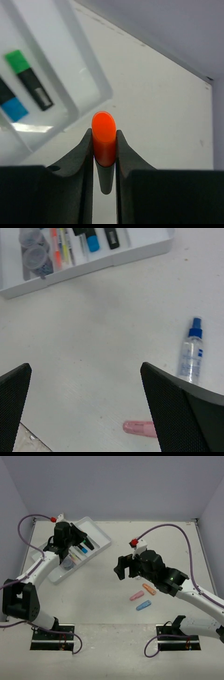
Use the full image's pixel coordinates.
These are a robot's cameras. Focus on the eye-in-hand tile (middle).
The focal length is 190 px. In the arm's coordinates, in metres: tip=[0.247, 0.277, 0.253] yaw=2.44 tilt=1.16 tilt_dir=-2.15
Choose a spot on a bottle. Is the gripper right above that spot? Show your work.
Bottle: at (191, 353)
Going straight down, the gripper lands at: (119, 380)
Error right in the picture ≈ 0.132 m
Error up in the picture ≈ 0.044 m
Picture right, in the arm's axes = (cos(yaw), sin(yaw)) = (cos(2.44), sin(2.44)) = (-0.764, 0.645)
Picture up, in the arm's axes = (-sin(yaw), cos(yaw)) = (-0.645, -0.764)
Move = error right × picture right + error up × picture up = 0.132 × (-0.764, 0.645) + 0.044 × (-0.645, -0.764) = (-0.129, 0.052) m
Target = tip + move = (0.247, 0.277) + (-0.129, 0.052) = (0.118, 0.329) m
Length of the move = √((-0.129)² + 0.052²) = 0.139 m
Lined up (within 0.02 m)? 0.139 ≥ 0.02, so no
